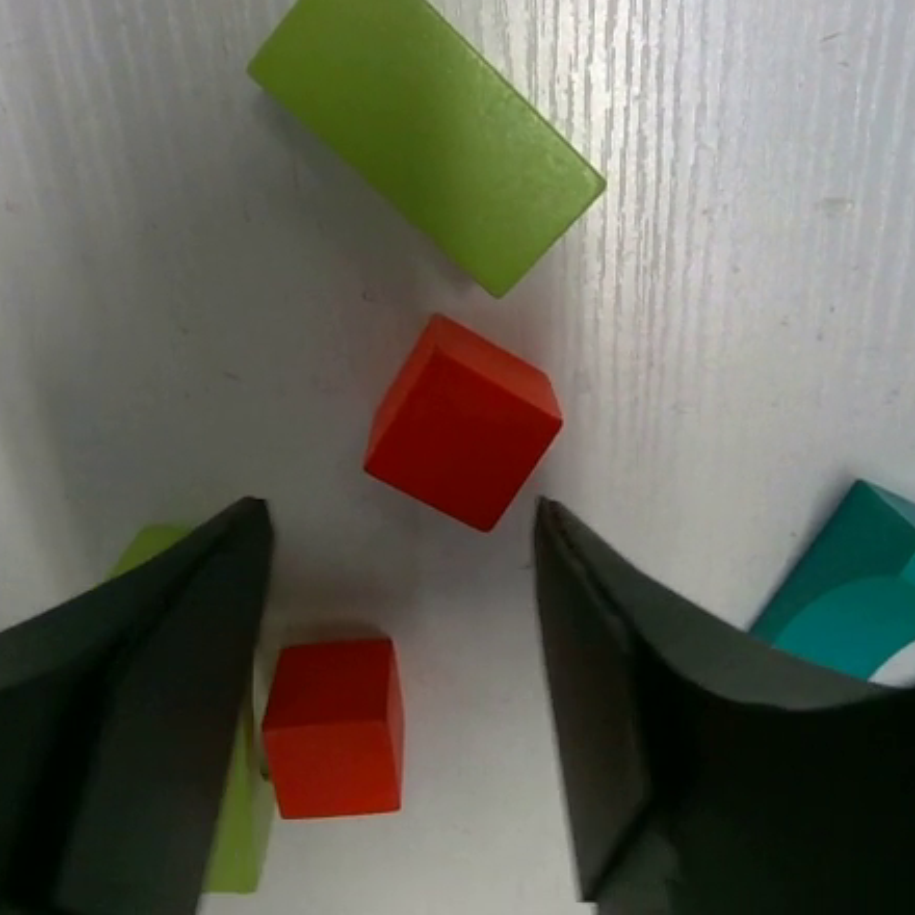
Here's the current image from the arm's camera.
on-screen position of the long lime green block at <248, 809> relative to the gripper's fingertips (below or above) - below
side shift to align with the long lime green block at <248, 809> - 1.2 in to the left
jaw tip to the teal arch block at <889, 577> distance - 3.5 in
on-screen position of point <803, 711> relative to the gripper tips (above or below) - below
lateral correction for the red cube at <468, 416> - 0.5 in to the right
